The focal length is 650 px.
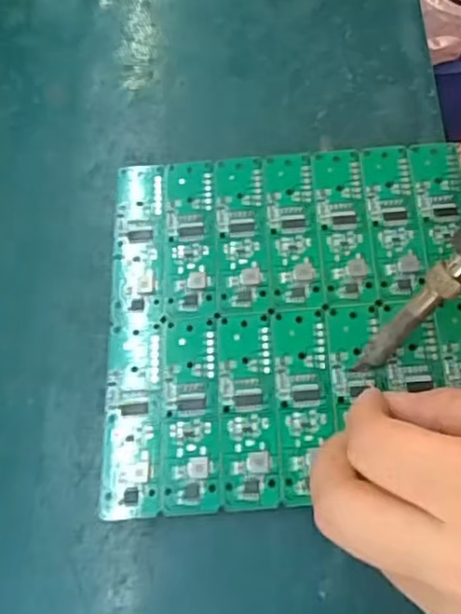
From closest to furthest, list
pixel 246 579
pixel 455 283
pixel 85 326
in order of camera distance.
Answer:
pixel 455 283 < pixel 246 579 < pixel 85 326

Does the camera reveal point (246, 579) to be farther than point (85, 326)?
No

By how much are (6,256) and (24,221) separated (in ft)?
0.057

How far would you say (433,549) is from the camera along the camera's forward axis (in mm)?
190

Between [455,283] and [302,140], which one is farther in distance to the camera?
[302,140]

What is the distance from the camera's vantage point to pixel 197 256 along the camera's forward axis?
10.89 inches

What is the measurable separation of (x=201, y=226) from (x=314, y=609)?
145 millimetres

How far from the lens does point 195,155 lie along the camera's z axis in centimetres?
30.0

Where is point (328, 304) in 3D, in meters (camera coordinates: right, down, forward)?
(0.040, -0.003, 0.266)

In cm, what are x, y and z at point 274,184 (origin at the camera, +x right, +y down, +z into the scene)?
(1.9, -5.4, 27.9)

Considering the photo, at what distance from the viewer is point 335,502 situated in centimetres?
20.9

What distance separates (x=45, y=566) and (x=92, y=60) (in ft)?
0.717

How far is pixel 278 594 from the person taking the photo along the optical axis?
0.848 ft

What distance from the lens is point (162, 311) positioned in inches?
10.77

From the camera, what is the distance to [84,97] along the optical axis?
314mm

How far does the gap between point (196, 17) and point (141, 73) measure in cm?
4.3

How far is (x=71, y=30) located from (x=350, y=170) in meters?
0.166

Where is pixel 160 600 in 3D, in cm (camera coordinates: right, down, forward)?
(-2.3, 9.9, 26.3)

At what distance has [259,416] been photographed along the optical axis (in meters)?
0.260

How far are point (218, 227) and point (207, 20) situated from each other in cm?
12.0

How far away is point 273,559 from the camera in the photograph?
262 millimetres

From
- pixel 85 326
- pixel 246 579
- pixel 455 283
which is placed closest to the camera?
pixel 455 283

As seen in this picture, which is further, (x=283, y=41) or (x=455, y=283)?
(x=283, y=41)
